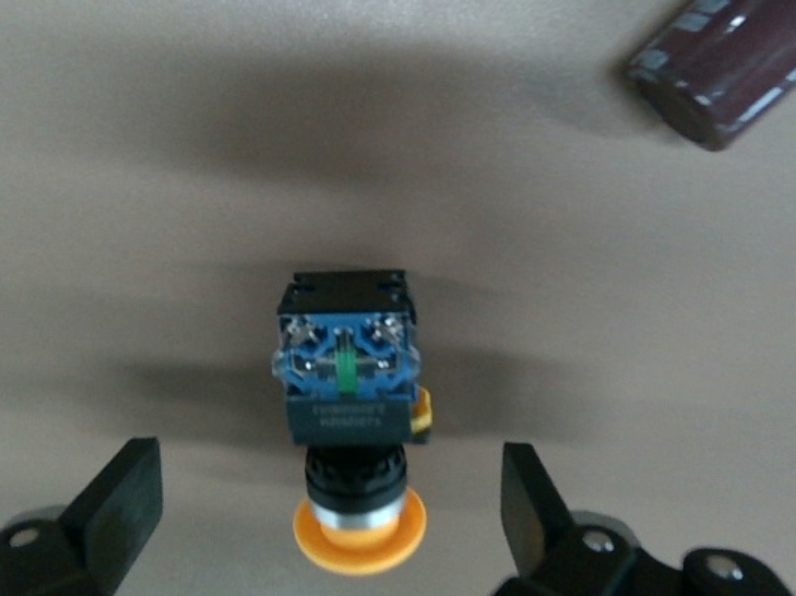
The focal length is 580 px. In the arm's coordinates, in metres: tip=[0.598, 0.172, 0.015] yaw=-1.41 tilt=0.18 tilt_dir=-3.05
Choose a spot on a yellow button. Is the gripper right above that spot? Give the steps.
Yellow button: at (346, 428)
Where the gripper would land: (336, 455)
Offset right in the image ≈ 0.004 m
Offset up in the image ≈ 0.016 m
Image right, in the arm's axes = (cos(yaw), sin(yaw)) = (cos(-1.41), sin(-1.41)) = (0.160, -0.987)
Image up, in the arm's axes = (-sin(yaw), cos(yaw)) = (0.987, 0.160)
Move = offset right × image right + offset up × image up = 0.004 × (0.160, -0.987) + 0.016 × (0.987, 0.160) = (0.016, -0.001) m
New position = tip + move = (0.598, 0.172) + (0.016, -0.001) = (0.614, 0.171) m
Length of the move = √(0.016² + (-0.001)²) = 0.016 m
Lined up (within 0.02 m)? 0.016 < 0.02, so yes
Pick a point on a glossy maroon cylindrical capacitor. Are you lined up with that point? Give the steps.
Glossy maroon cylindrical capacitor: at (747, 39)
Where the gripper would land: (336, 455)
Offset right in the image ≈ 0.091 m
Offset up in the image ≈ 0.110 m
Image right, in the arm's axes = (cos(yaw), sin(yaw)) = (cos(-1.41), sin(-1.41)) = (0.160, -0.987)
Image up, in the arm's axes = (-sin(yaw), cos(yaw)) = (0.987, 0.160)
Move = offset right × image right + offset up × image up = 0.091 × (0.160, -0.987) + 0.110 × (0.987, 0.160) = (0.123, -0.072) m
New position = tip + move = (0.598, 0.172) + (0.123, -0.072) = (0.721, 0.100) m
Length of the move = √(0.123² + (-0.072)²) = 0.143 m
Lined up (within 0.02 m)? 0.143 ≥ 0.02, so no
